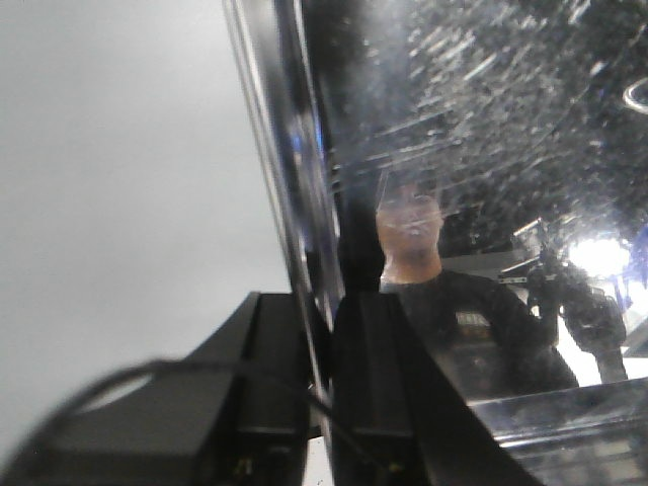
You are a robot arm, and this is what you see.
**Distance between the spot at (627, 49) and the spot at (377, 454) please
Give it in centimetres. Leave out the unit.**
12.9

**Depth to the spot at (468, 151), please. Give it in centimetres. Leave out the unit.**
14.2

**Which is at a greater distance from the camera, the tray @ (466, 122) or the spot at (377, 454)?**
tray @ (466, 122)

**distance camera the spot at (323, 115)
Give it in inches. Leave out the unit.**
5.6

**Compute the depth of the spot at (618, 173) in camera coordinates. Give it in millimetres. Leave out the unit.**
146

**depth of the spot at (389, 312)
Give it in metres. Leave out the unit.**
0.102

